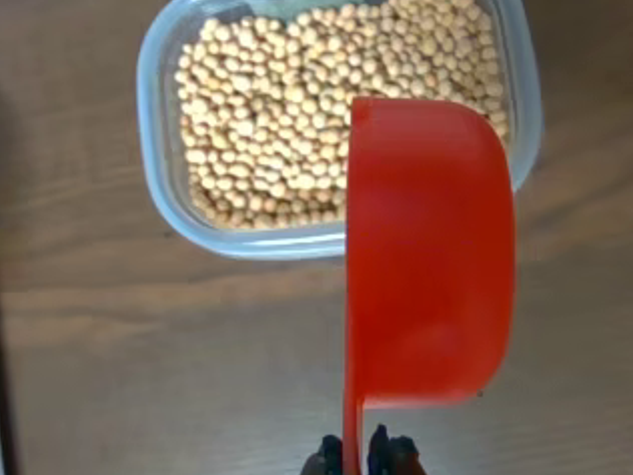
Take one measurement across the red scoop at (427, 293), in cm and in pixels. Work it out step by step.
Real size ≈ 2.5 cm
Endpoints: (347, 292), (512, 295)
Size in pixels = sqrt((512 - 347)^2 + (295 - 292)^2) = 165 px
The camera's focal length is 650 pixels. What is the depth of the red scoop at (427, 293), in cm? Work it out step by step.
Depth = focal length * real size / size in pixels = 650 * 2.5 / 165 = 9.8 cm
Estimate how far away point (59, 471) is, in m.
0.346
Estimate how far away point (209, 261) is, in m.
0.337
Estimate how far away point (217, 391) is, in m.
0.332
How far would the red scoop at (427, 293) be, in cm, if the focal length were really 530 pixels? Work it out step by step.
Depth = focal length * real size / size in pixels = 530 * 2.5 / 165 = 8.0 cm
